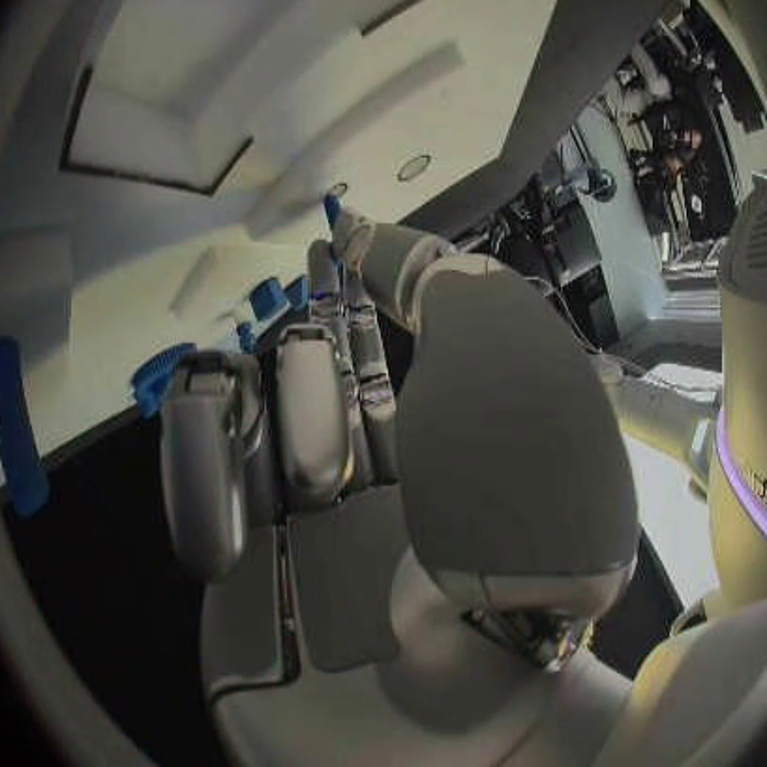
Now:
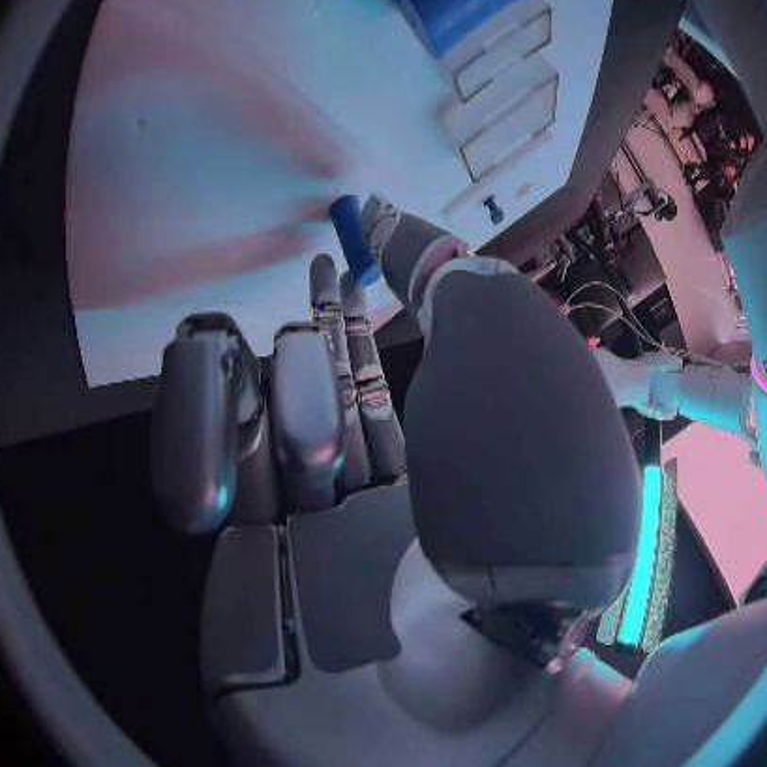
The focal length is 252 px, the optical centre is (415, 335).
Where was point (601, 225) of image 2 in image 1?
[538, 201]
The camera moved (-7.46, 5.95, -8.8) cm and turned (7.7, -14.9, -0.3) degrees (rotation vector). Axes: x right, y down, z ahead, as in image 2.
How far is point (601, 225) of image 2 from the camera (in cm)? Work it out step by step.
Same point in image 1: (538, 201)
Lens distortion: too large to triangulate
Depth by eye ≈ 57.0 cm
